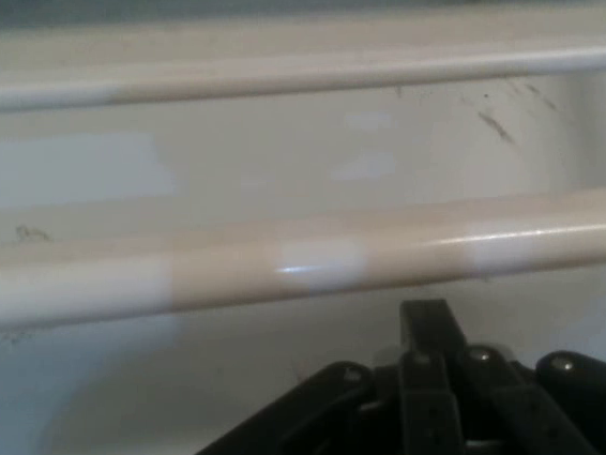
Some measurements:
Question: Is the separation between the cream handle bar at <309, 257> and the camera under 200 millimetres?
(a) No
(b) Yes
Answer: b

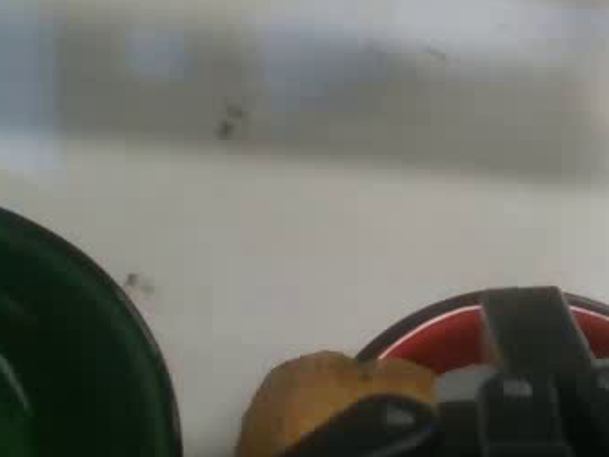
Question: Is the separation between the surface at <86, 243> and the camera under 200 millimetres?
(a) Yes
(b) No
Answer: b

